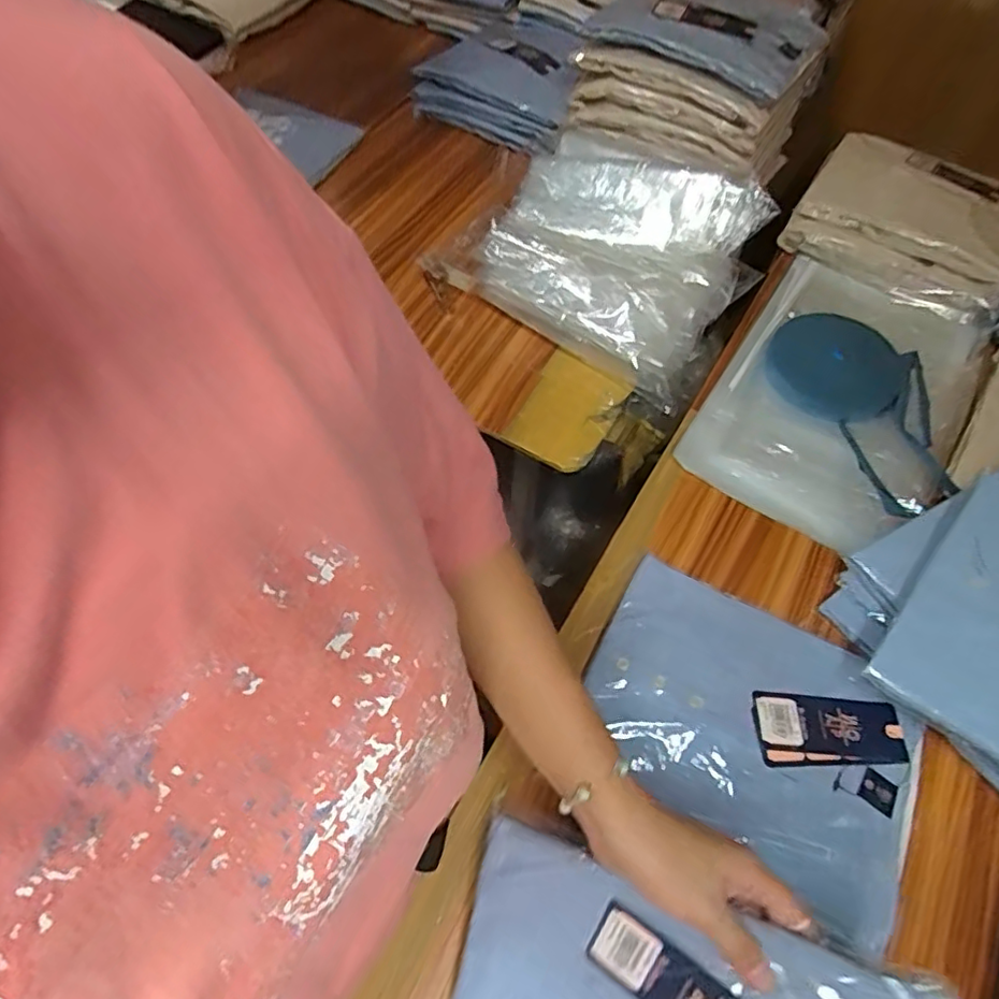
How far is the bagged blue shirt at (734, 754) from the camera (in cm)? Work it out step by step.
Opposite edges: (605, 626), (905, 852)
Physical span ≈ 29.9 cm
Apparent span = √((905 - 605)² + (852 - 626)²) = 376 px
Focal length ≈ 620 px
Depth = focal length · physical span / apparent span = 620 · 29.9 / 376 = 49.3 cm
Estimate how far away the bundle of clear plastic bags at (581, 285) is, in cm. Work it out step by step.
Opposite edges: (431, 253), (679, 399)
Physical span ≈ 33.4 cm
Apparent span = √((679 - 431)² + (399 - 253)²) = 288 px
Depth = focal length · physical span / apparent span = 620 · 33.4 / 288 = 71.9 cm
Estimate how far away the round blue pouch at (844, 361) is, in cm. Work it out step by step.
Opposite edges: (763, 368), (908, 368)
Physical span ≈ 15.6 cm
Apparent span = 908 - 763 = 145 px
Depth = focal length · physical span / apparent span = 620 · 15.6 / 145 = 66.7 cm
